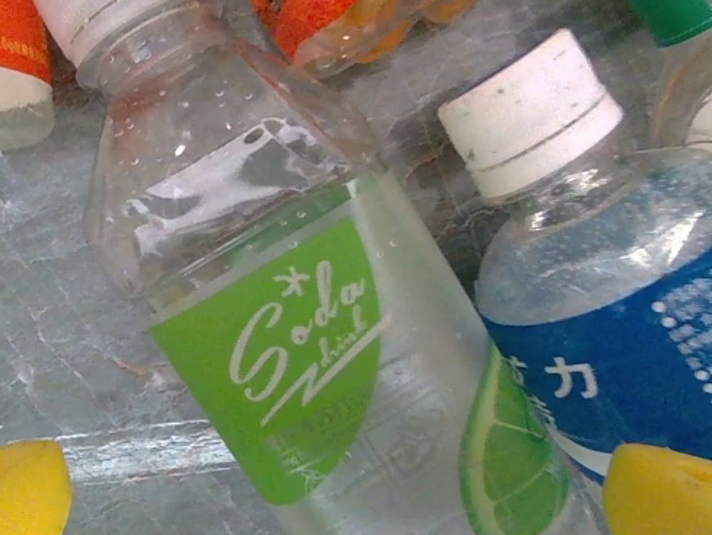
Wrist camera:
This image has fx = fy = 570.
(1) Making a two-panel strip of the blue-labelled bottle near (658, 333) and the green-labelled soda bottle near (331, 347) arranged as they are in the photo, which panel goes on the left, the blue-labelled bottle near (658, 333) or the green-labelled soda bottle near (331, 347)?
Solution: the green-labelled soda bottle
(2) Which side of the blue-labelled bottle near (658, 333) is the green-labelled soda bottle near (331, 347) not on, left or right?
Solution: right
